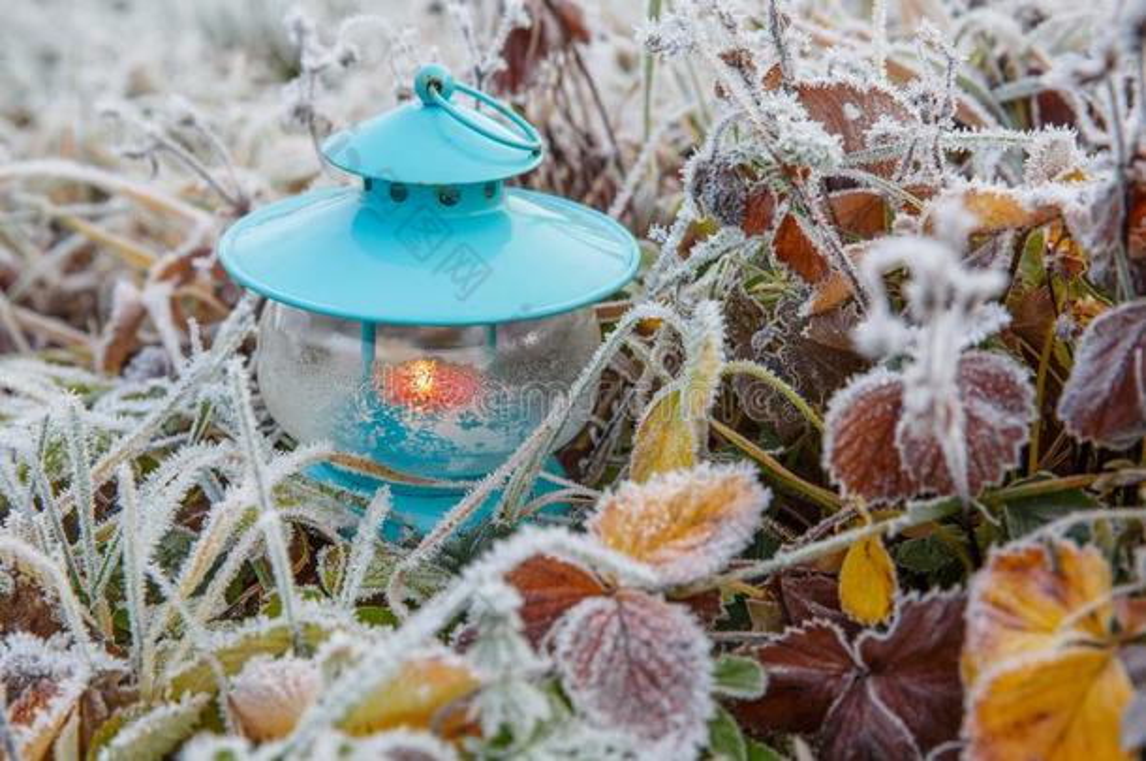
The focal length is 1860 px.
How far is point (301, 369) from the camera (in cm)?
69.4
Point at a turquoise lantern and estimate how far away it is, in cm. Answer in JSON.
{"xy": [425, 295], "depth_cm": 63.4}
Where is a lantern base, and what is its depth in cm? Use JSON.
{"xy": [429, 500], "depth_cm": 70.4}
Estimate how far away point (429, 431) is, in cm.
68.5
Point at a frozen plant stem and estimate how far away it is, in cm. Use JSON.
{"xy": [265, 498], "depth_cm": 57.1}
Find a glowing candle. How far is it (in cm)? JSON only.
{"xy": [429, 384], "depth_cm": 68.1}
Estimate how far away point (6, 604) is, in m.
0.619
